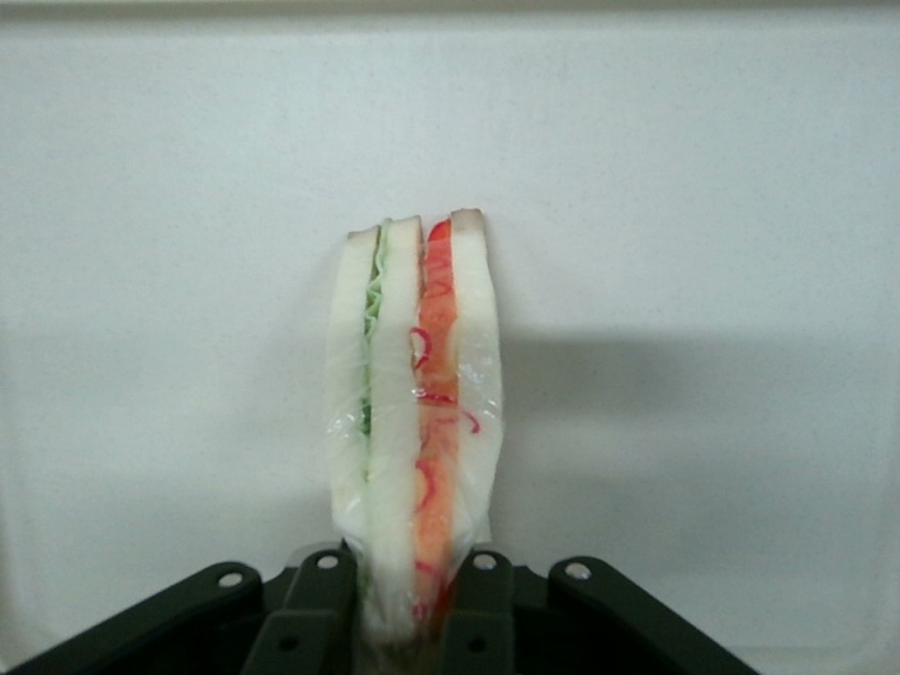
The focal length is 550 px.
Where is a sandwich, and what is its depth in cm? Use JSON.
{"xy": [416, 422], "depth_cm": 13.7}
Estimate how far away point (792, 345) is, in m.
0.203
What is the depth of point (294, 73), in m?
0.191
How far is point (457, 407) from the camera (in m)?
0.141
